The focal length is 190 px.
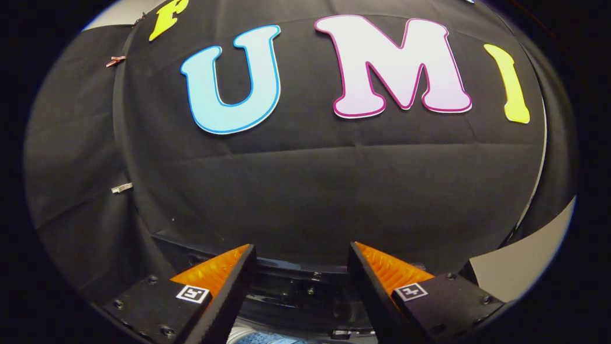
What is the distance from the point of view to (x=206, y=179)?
21.26 inches

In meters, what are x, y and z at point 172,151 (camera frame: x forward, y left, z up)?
(0.534, 0.449, 0.081)

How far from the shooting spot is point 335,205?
1.552 ft

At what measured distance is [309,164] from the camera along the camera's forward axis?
1.492 feet

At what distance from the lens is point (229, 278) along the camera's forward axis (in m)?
0.089

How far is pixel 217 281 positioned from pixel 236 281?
1.2cm

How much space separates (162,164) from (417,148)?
805 mm

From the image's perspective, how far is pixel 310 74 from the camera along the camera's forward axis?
0.383 metres

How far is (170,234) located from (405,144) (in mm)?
995

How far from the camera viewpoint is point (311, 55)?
36.5 cm

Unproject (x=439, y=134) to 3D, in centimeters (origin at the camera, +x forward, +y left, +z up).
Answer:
(36.4, -31.6, 10.0)

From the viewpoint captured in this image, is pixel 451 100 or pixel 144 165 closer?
pixel 451 100

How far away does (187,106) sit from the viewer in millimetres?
468

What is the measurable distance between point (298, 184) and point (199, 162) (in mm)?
318

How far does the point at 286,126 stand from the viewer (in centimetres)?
43.8

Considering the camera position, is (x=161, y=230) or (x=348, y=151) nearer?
(x=348, y=151)

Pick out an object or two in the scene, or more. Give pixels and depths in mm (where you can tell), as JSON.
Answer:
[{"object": "black cloth wall", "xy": [299, 186], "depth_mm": 479}, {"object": "washing machine", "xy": [304, 295]}]

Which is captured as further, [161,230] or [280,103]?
[161,230]
